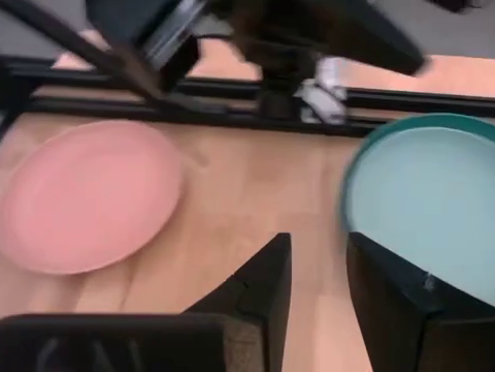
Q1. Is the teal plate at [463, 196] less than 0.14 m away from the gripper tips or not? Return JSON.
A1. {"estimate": false}

